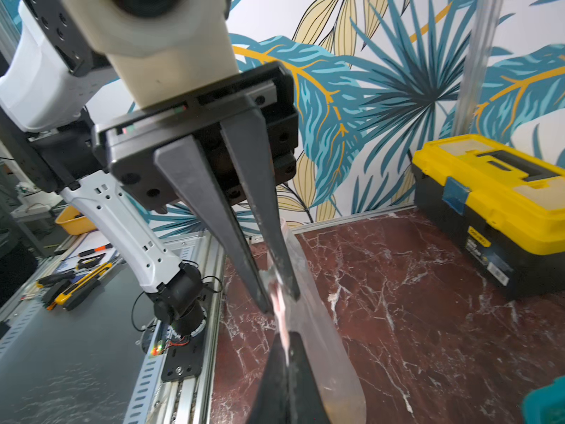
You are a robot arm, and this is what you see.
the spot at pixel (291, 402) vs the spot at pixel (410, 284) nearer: the spot at pixel (291, 402)
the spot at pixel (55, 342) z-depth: 21.0 inches
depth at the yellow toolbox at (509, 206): 15.8 inches
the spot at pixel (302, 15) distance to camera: 19.9 inches
